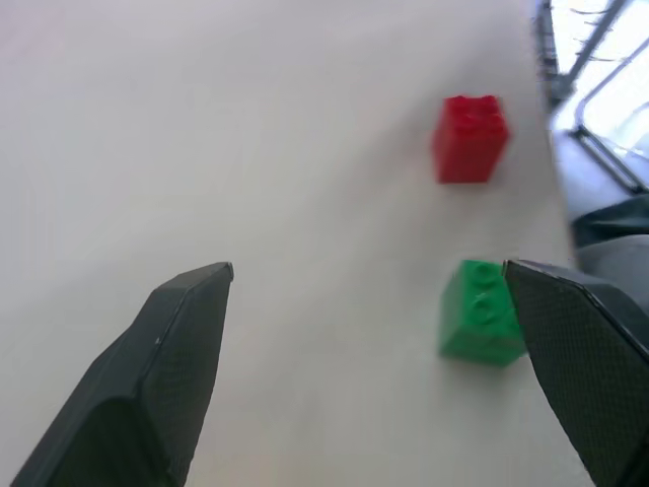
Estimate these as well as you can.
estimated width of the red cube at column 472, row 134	4.1 cm.
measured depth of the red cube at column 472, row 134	20.0 cm.
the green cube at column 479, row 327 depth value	14.5 cm.
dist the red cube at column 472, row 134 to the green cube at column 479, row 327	10.3 cm.
